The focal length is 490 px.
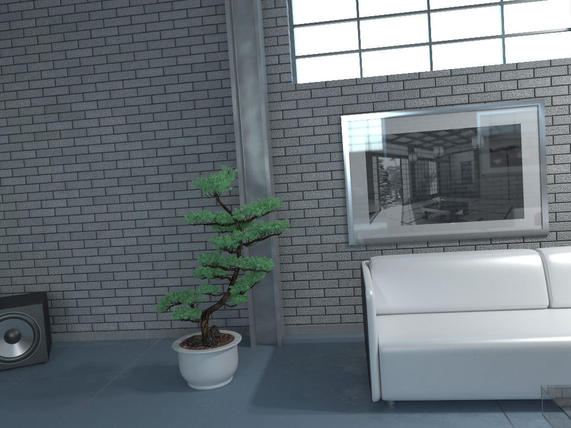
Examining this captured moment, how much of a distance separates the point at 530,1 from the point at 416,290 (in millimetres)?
2471

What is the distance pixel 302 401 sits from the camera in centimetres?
279

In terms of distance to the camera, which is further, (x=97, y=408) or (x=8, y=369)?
(x=8, y=369)

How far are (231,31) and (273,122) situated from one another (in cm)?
74

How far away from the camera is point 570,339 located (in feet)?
8.02

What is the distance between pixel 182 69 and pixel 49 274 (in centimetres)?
209

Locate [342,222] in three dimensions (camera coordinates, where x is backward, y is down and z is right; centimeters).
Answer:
(-391, 7, 45)

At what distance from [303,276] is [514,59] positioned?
2.37 meters

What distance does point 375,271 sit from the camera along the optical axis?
316 cm

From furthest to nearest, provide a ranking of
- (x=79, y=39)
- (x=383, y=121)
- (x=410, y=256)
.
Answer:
1. (x=79, y=39)
2. (x=383, y=121)
3. (x=410, y=256)

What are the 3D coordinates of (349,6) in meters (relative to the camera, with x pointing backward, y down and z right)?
(-3.97, -1.67, 0.52)

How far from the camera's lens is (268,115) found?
3.77m

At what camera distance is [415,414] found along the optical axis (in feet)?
8.37

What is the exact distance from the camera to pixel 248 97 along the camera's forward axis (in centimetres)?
371

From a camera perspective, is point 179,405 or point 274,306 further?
point 274,306

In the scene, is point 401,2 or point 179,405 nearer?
point 179,405

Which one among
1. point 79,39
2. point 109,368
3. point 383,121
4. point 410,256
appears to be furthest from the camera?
point 79,39

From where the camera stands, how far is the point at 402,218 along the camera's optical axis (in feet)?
12.6

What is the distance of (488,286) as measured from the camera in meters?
3.03

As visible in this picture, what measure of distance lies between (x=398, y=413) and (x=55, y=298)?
10.2ft

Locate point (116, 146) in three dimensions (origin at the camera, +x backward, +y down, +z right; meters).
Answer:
(-4.10, -0.56, -1.40)

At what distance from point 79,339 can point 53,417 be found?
1521mm

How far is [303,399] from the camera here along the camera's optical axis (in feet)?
9.24
